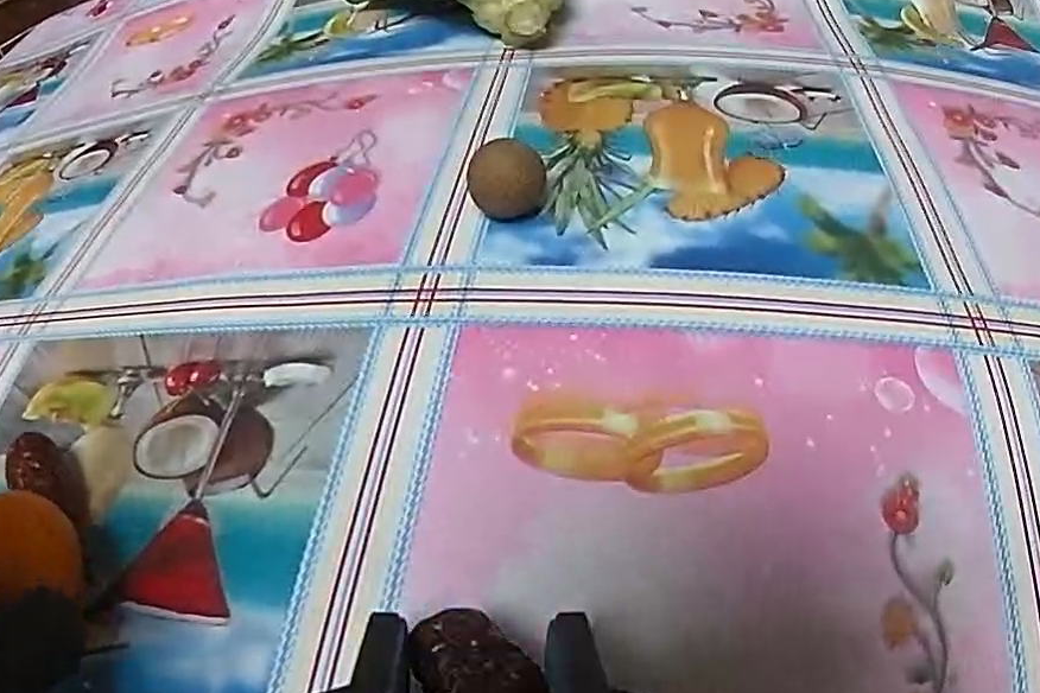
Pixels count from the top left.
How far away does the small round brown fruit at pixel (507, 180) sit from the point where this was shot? Estimated at 181 mm.
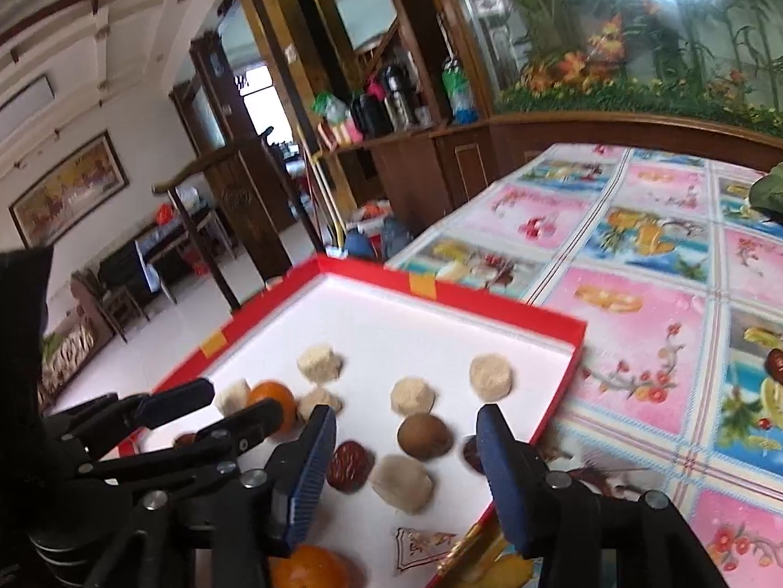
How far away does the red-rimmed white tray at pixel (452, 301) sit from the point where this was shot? Estimated at 234 mm.
